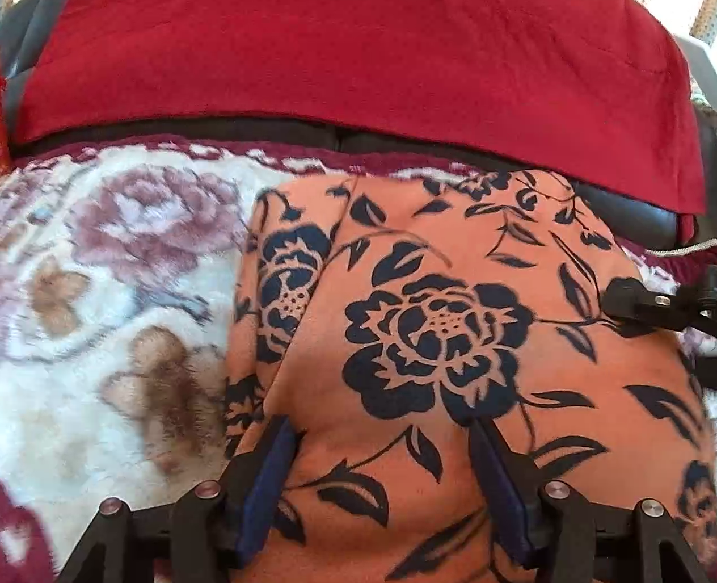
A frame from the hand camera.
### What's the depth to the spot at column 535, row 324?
It's 5.3 inches away.

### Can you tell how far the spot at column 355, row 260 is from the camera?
Estimated at 6.2 inches.

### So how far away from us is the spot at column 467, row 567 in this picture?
Close to 3.0 inches.

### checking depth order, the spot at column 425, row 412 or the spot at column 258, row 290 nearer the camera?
Looks like the spot at column 425, row 412.

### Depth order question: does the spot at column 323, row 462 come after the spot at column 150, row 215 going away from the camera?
no

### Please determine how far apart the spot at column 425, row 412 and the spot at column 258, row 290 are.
3.7 inches

